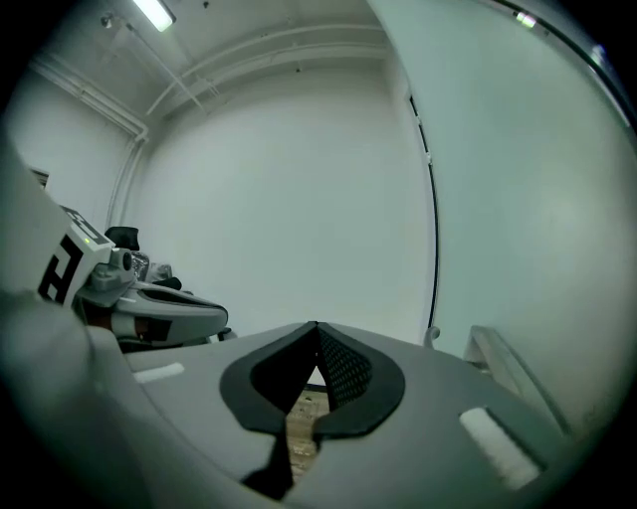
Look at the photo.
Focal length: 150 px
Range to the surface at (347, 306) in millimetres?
about 847mm

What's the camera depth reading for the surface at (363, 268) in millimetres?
about 836mm

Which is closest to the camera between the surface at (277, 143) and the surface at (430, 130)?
the surface at (430, 130)

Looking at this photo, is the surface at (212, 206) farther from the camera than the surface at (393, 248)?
yes

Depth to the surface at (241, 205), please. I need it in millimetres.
about 994mm

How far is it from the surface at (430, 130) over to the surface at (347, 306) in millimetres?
about 1160mm

